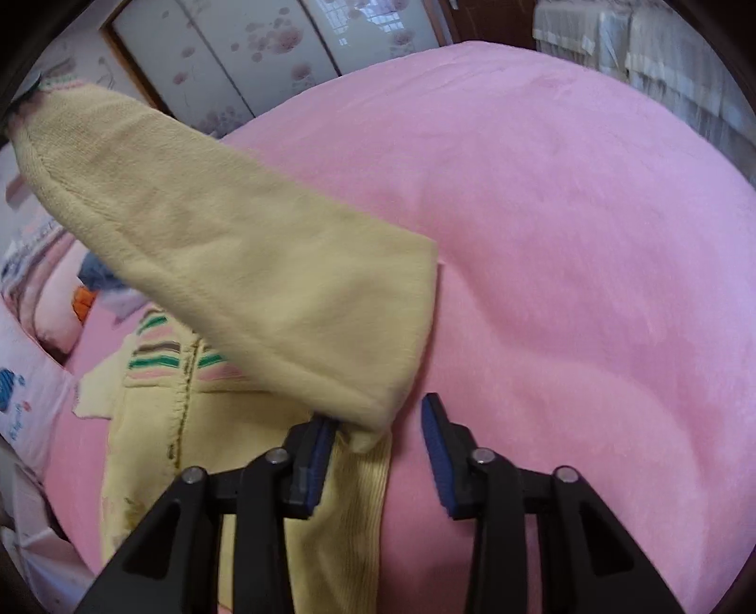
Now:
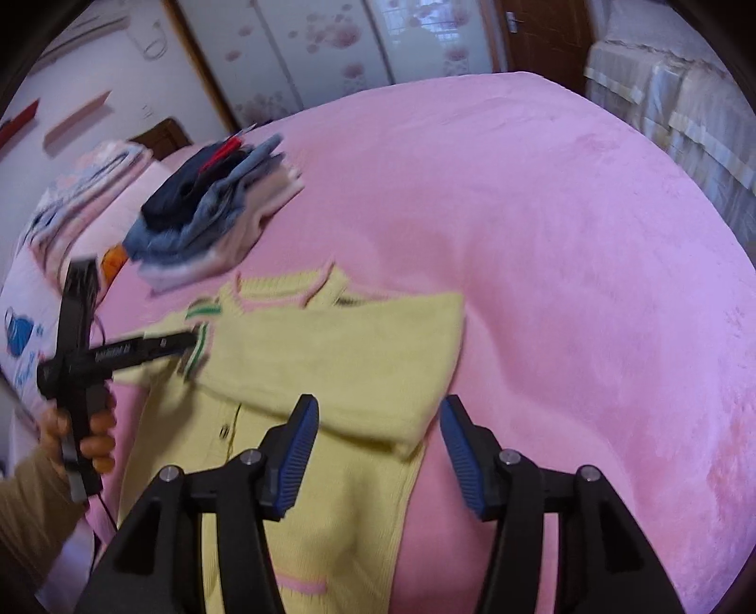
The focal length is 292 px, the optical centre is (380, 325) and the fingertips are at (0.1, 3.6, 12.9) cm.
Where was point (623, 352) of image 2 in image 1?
[641, 271]
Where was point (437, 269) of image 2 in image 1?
[388, 220]
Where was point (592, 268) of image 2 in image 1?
[575, 185]
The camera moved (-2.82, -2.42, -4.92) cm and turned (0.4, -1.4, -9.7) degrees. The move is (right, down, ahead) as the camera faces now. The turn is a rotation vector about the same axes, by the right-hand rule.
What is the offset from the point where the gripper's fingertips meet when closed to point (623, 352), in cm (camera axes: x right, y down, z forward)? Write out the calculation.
Same point in image 1: (641, 271)
Lens distortion: large, but it has little effect on this depth
Corrected for the turn = (641, 271) rotated by (-0.4, 1.4, 9.7) degrees = (659, 318)
Disparity in x = 659 - 623 = 36 px
Pixels from centre = 659 - 380 = 279 px
Depth = (focal length * move right - pixels from centre * move ahead) / disparity = (292 * (-2.82) - 279 * (-4.92)) / 36 = (-823.44 - (-1372.68)) / 36 = 549.24 / 36 = 15.3 cm
Right of the camera ~ 17.4 cm
Down from the camera ~ 1.9 cm
From the fingertips = (right, down, depth) - fingertips = (17.4, 1.9, 15.3) - (0.1, 3.6, 12.9) = (17.3, -1.7, 2.4) cm
If I closed now, would that point be between the fingertips? no
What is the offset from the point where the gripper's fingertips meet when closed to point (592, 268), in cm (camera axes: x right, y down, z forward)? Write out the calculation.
Same point in image 1: (575, 185)
Lens distortion: too large to triangulate
Depth by eye ~ 20.4 cm
Right of the camera ~ 18.8 cm
Down from the camera ~ -5.0 cm
From the fingertips = (right, down, depth) - fingertips = (18.8, -5.0, 20.4) - (0.1, 3.6, 12.9) = (18.7, -8.6, 7.5) cm
If I closed now, would that point be between the fingertips? no
